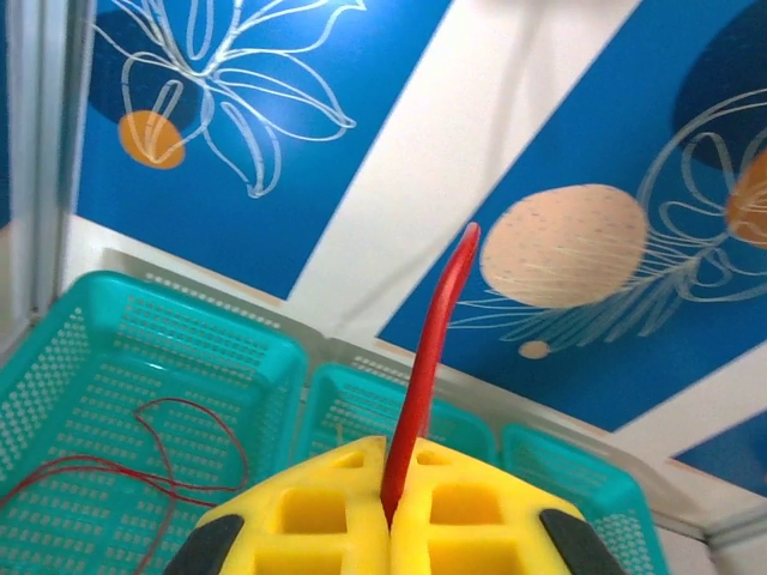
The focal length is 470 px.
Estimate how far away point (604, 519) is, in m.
0.716
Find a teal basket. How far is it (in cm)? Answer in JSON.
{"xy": [605, 494], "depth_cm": 72.2}
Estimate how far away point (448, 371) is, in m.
0.654
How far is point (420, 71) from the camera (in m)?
0.396
